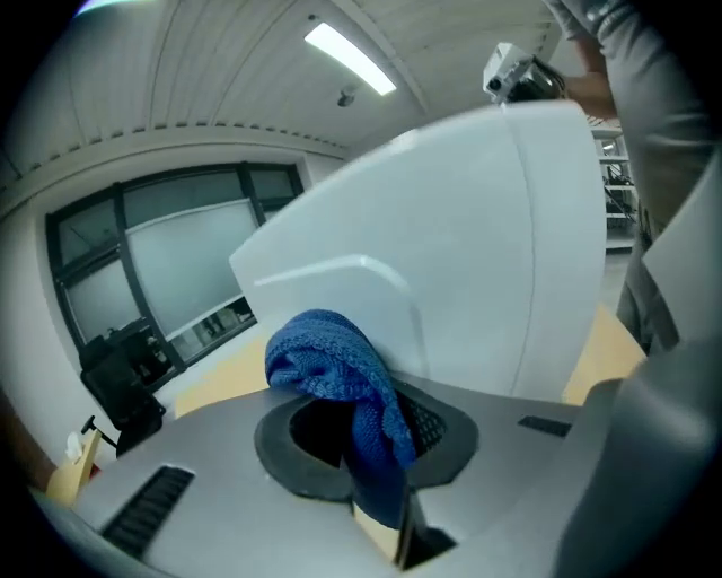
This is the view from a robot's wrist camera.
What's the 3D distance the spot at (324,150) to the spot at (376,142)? 1.09 metres
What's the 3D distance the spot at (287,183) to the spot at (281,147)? 0.69 metres
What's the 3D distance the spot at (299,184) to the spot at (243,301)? 2.26 metres
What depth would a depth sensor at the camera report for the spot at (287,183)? 2.68 metres
